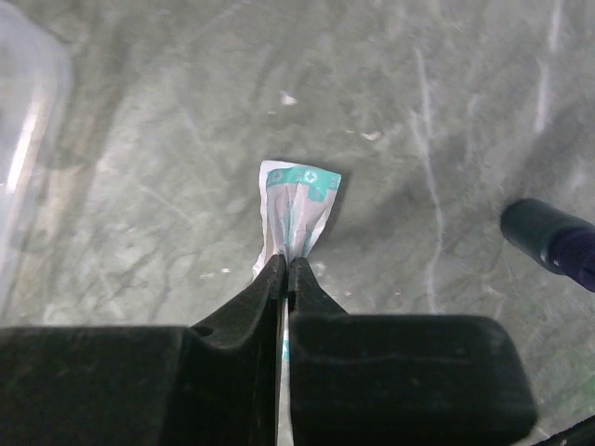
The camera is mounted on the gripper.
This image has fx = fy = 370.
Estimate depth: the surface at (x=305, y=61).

I'd say 0.14 meters.

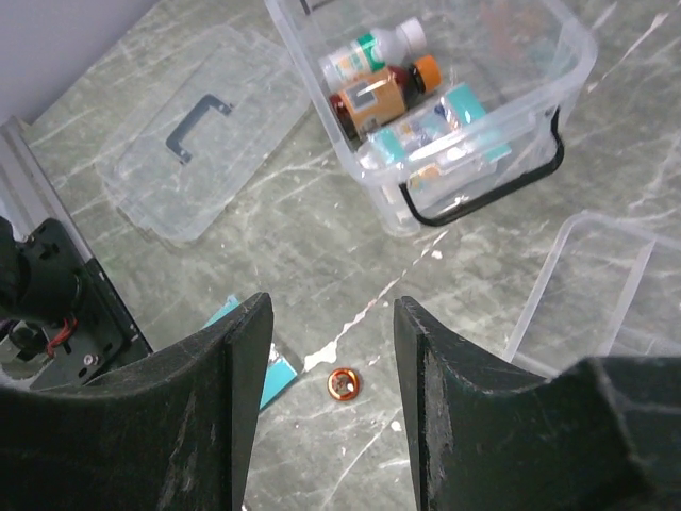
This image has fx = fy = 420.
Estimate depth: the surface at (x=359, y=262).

I'd say 0.37 meters.

